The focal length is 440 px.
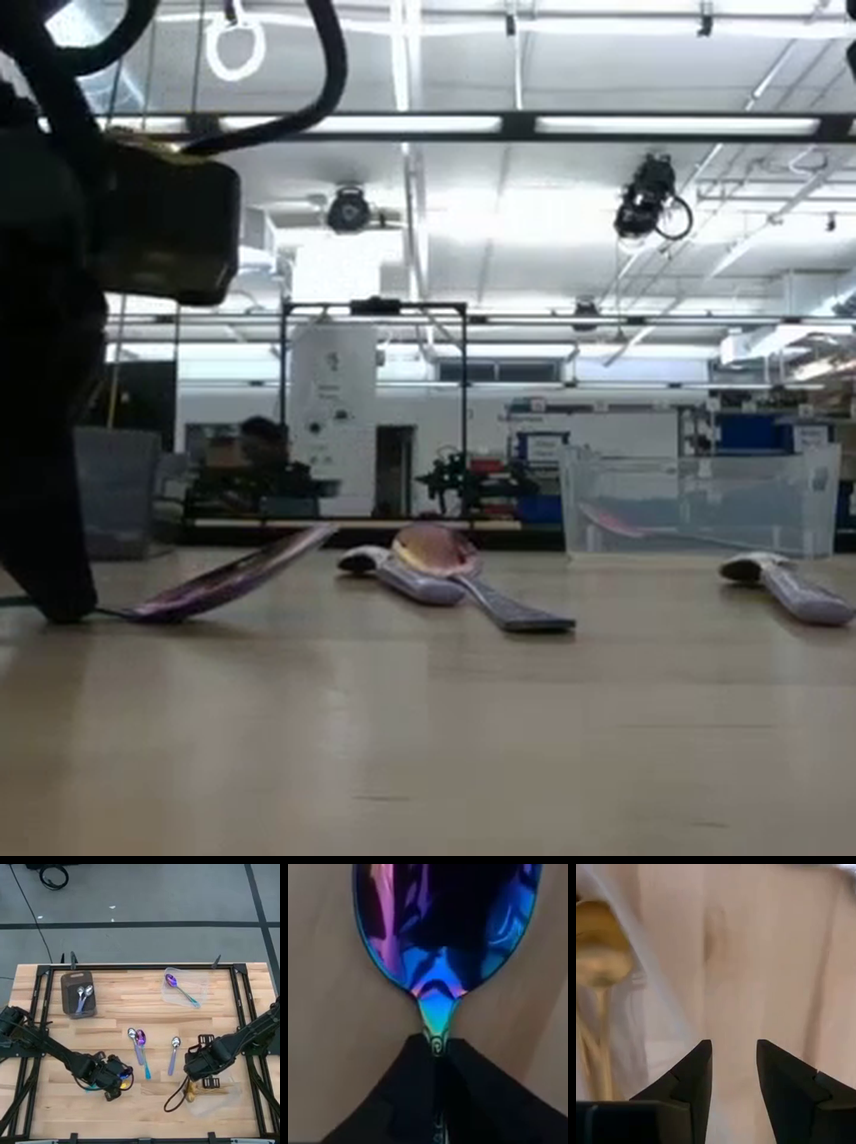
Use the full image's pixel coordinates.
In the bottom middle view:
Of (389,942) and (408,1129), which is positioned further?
(389,942)

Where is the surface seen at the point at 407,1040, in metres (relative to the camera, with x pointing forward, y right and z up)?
(0.101, -0.005, -0.008)

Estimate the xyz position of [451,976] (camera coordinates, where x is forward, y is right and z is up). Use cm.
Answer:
(9.8, 0.5, 0.6)

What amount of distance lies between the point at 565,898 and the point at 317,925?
58mm

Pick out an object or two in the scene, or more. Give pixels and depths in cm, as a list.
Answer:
- iridescent purple-blue spoon [447, 869]: 9.5 cm

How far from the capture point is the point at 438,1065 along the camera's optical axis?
9.4cm

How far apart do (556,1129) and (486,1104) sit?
1.2 centimetres

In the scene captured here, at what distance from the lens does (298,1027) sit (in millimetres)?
98

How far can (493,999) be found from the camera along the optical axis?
10.3cm

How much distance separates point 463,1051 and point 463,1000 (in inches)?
0.49

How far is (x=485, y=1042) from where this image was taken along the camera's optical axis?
0.339ft

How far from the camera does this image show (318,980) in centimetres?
9.8

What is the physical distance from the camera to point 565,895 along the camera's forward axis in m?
0.103

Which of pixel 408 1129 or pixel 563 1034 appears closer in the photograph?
pixel 408 1129

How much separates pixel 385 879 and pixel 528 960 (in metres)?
0.038

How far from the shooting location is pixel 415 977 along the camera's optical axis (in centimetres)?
9.7

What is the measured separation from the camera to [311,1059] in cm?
9.9
